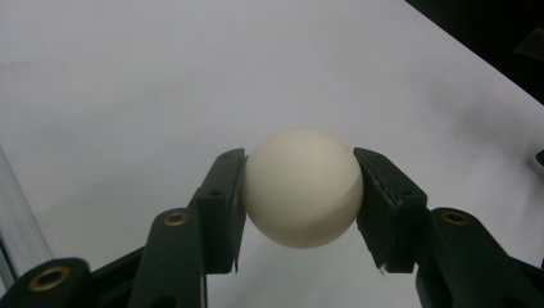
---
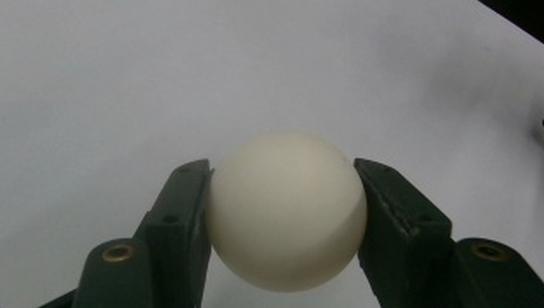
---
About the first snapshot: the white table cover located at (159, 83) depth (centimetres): 23.0
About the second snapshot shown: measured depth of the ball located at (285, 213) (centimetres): 6.9
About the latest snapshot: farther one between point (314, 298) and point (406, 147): point (406, 147)
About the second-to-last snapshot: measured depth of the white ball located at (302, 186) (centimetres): 6.7
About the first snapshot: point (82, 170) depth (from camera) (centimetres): 17.6
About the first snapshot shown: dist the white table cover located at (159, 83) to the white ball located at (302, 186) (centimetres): 20.2
